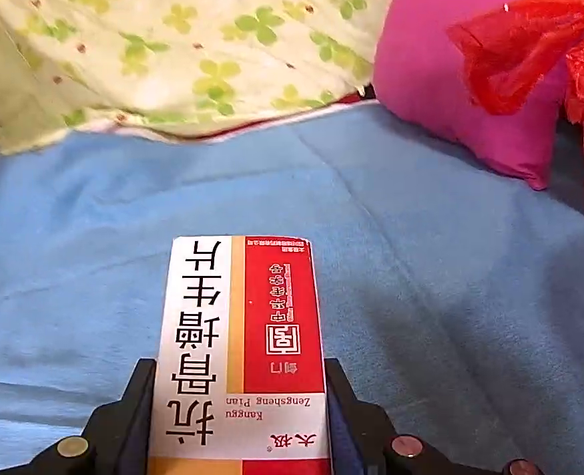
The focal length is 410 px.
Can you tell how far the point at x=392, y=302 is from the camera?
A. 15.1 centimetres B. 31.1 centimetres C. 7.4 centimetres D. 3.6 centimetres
B.
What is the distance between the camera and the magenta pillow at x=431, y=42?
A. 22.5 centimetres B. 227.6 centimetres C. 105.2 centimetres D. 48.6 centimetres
D.
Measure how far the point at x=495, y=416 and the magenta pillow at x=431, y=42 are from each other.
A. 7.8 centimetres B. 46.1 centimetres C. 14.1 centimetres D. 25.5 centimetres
B.
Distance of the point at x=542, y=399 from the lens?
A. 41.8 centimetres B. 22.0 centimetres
B.
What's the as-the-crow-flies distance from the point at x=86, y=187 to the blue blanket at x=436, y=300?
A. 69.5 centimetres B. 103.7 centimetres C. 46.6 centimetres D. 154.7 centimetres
C.
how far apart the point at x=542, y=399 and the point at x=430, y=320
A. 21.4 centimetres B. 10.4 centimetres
B.
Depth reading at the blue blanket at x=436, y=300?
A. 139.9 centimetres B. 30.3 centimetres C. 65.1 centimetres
B.
